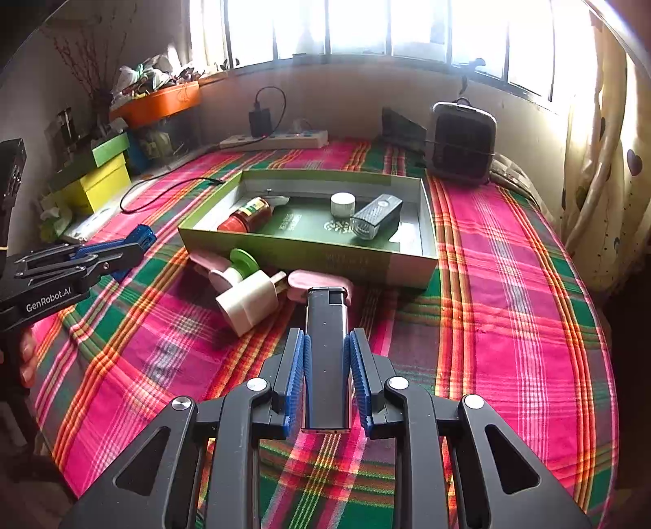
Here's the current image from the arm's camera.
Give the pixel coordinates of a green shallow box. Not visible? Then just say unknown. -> (309, 256)
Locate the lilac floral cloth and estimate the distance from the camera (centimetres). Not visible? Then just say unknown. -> unknown
